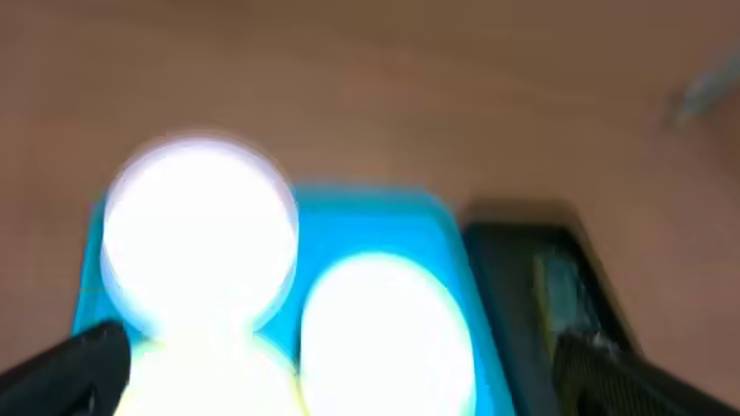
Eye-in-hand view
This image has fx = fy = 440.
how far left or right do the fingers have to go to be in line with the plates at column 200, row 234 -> 14.8 cm to the left
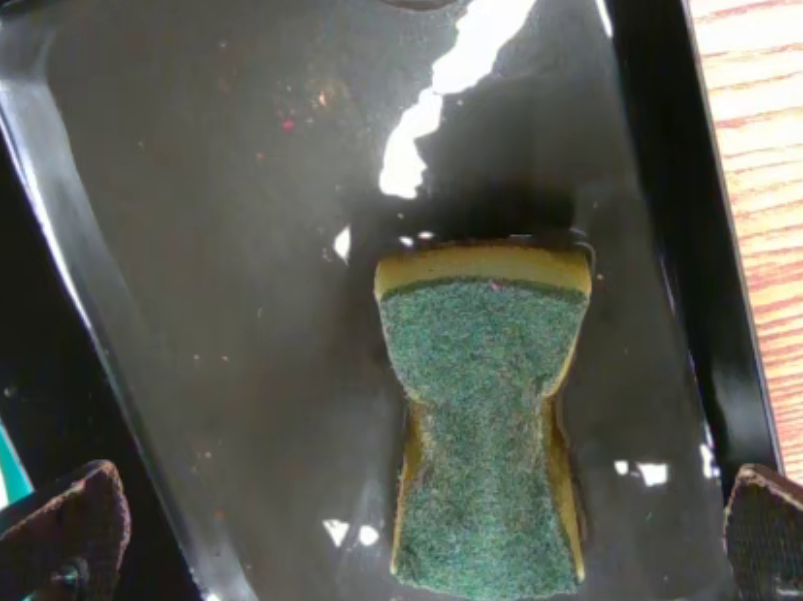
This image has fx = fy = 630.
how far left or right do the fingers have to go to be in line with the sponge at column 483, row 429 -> 1.5 cm to the right
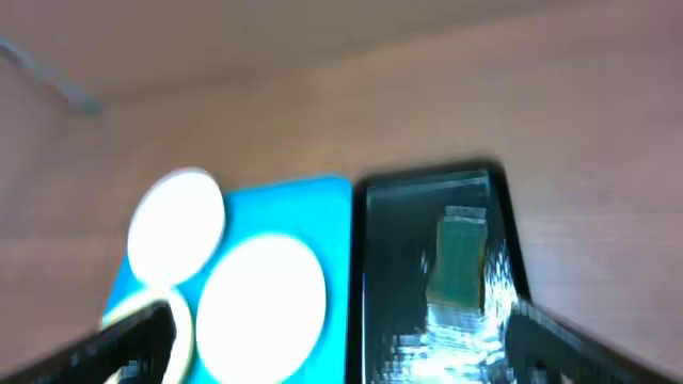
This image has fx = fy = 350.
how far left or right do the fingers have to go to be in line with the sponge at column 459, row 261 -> 13.0 cm to the right
